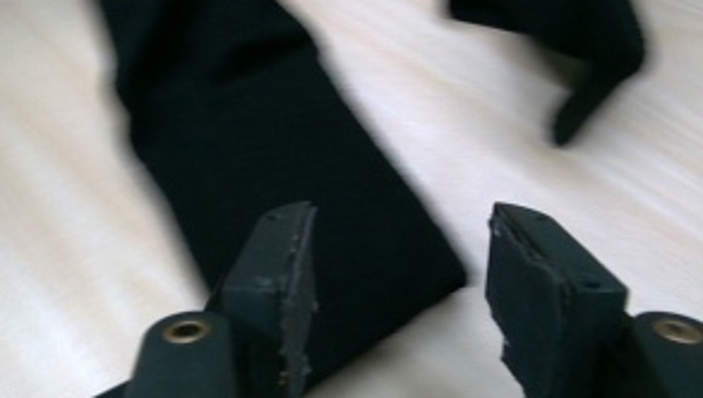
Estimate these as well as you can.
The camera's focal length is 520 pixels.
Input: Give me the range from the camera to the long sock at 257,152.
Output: ~7.0 inches.
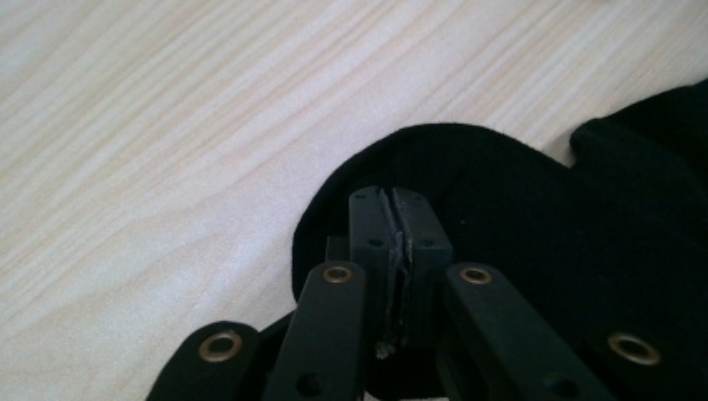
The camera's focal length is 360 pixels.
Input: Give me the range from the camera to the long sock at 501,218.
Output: ~3.9 inches.
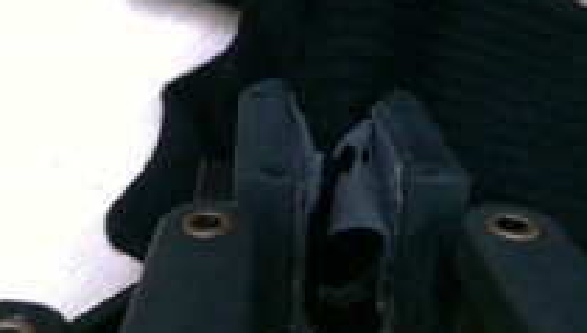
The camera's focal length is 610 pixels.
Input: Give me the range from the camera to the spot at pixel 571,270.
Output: ~2.6 inches.
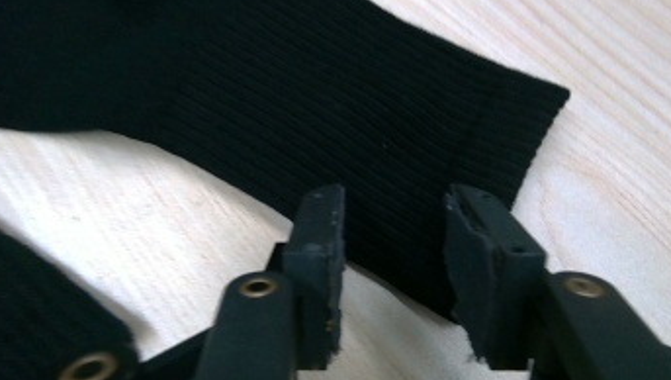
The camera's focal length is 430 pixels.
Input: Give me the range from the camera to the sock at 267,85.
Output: ~4.5 inches.
